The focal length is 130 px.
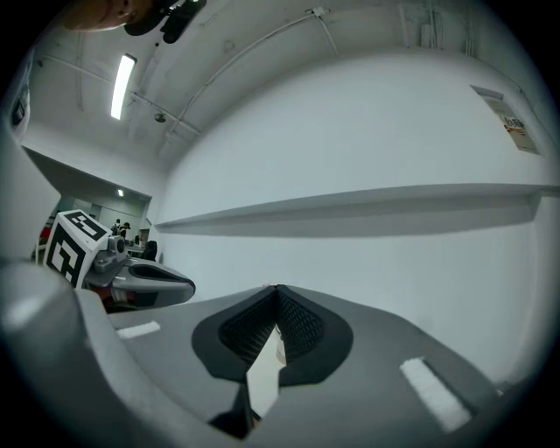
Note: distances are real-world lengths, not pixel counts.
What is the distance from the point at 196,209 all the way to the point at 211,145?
0.943m

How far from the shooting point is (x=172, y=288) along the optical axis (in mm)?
124

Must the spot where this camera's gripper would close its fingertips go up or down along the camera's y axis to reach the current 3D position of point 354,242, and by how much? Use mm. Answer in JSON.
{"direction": "down", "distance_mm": 46}

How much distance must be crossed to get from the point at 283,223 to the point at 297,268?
0.918ft

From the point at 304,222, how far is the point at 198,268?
48.80 inches

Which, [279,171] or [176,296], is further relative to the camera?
[279,171]

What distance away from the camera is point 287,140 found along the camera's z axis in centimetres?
78.4

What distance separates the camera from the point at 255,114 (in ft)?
3.735

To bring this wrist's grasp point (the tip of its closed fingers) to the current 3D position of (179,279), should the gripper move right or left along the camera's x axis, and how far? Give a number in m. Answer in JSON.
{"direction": "left", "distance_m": 0.136}

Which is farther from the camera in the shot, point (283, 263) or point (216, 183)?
point (216, 183)

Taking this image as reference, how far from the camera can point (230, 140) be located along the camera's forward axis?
1.230 m

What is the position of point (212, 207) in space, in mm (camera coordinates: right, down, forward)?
(-578, -121, 1038)

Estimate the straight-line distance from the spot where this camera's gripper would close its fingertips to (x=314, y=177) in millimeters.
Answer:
593

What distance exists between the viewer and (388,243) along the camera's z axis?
1.613 ft

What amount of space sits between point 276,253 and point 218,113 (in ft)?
7.534

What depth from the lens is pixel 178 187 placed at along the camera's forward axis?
5.937 feet

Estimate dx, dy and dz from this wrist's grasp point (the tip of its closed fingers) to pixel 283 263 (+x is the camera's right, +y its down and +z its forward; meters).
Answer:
(0.022, 0.191, 0.643)

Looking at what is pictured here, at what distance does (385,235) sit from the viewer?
19.95 inches

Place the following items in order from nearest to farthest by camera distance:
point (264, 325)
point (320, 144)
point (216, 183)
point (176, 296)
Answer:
point (264, 325) < point (176, 296) < point (320, 144) < point (216, 183)

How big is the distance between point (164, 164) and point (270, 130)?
3.763 meters

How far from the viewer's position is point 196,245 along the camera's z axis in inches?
53.63

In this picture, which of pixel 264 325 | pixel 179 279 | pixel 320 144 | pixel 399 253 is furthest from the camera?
pixel 320 144

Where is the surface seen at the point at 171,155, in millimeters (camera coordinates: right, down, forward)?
(-2758, -1688, 2541)

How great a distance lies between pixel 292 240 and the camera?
75.3cm

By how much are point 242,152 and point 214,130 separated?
4.082 ft

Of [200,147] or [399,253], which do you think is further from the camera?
[200,147]

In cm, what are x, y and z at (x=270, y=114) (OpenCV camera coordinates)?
(-8.7, -97.7, 99.3)
